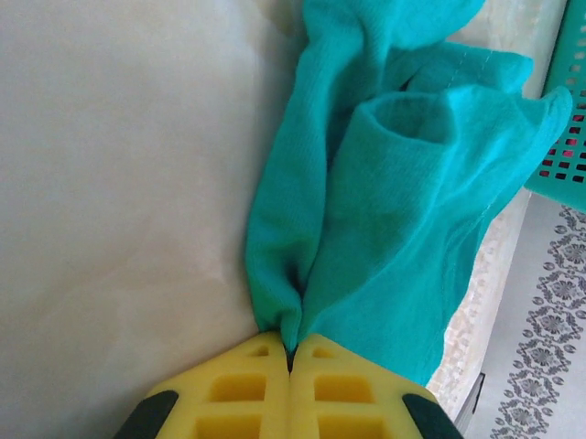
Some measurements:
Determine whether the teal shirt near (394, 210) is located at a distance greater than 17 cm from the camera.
No.
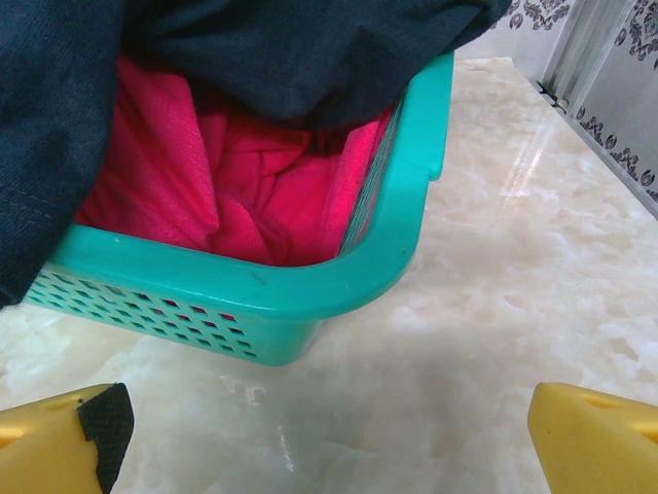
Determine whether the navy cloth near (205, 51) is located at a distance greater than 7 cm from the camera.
Yes.
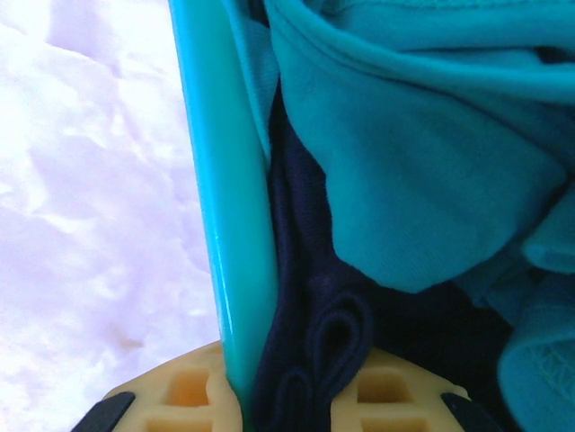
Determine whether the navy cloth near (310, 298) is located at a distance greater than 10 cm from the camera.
No.
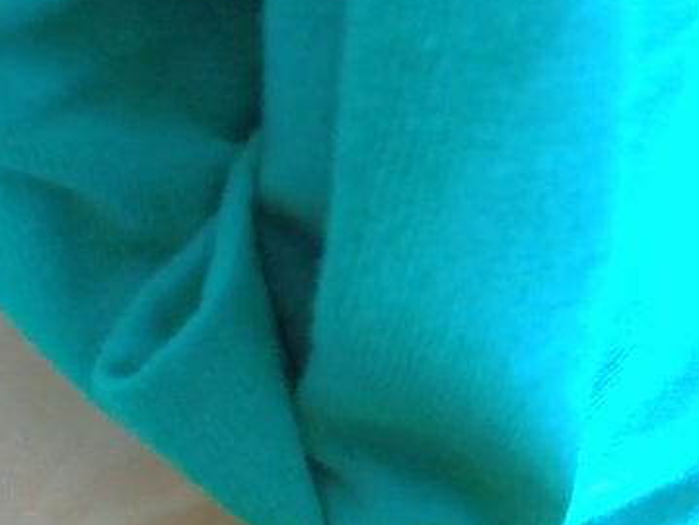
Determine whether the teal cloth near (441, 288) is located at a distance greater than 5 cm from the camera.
Yes.
